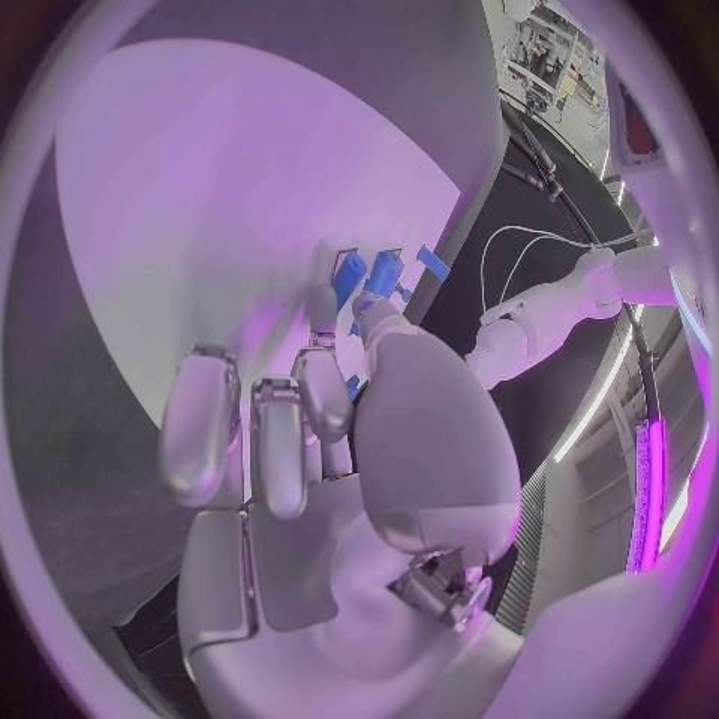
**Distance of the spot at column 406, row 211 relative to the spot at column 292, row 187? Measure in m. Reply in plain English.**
The 3D distance between the spot at column 292, row 187 and the spot at column 406, row 211 comes to 0.124 metres.

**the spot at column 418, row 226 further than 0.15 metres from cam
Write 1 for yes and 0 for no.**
1

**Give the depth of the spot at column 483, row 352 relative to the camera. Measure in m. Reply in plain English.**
Measured from the camera, the spot at column 483, row 352 is 0.300 metres away.

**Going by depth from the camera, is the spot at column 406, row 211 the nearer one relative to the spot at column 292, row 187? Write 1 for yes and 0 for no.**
0

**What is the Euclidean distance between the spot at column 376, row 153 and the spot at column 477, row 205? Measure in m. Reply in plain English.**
distance from the spot at column 376, row 153 to the spot at column 477, row 205 is roughly 0.529 metres

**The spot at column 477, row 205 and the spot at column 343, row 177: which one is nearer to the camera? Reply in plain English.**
Of the spot at column 477, row 205 and the spot at column 343, row 177, the one in front from the camera's view is the spot at column 343, row 177.

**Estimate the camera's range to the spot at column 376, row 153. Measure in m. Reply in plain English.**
The spot at column 376, row 153 appears at a camera distance of 0.094 metres.

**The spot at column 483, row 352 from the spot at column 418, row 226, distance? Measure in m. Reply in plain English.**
The straight-line distance between the spot at column 483, row 352 and the spot at column 418, row 226 is 0.211 metres.

